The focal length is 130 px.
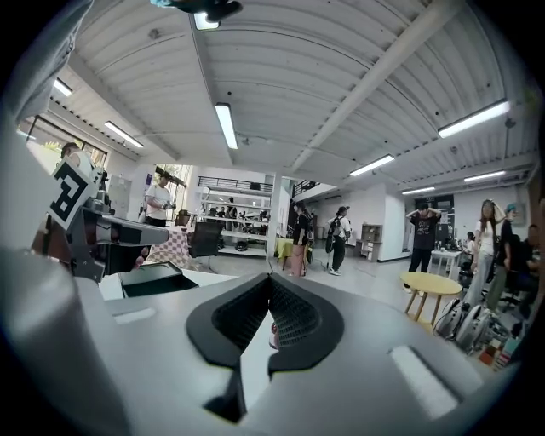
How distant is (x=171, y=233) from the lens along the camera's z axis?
1.824 metres

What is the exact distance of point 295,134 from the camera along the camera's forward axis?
2.497 meters

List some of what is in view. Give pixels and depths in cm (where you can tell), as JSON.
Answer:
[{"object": "box", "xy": [157, 280], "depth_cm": 35.8}, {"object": "bottle", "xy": [272, 335]}]

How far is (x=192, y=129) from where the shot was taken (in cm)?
237.3

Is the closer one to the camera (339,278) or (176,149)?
(339,278)

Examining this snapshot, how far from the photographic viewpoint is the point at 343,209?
9.689ft

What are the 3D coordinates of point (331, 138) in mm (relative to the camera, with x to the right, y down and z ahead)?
(1309, -1627, 2385)

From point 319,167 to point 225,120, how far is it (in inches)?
124.83

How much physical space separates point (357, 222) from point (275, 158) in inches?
164.09

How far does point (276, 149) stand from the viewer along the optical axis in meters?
3.194

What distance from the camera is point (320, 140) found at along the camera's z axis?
2.303 m

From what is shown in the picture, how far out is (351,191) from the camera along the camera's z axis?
5.154 m

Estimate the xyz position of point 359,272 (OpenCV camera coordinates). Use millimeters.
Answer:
(2415, 1568, 2920)

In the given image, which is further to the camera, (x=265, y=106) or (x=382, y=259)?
(x=382, y=259)

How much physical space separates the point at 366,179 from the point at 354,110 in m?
3.145

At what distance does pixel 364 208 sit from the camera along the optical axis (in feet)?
14.752

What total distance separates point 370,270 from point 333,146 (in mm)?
3518

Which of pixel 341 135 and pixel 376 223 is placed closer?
pixel 341 135
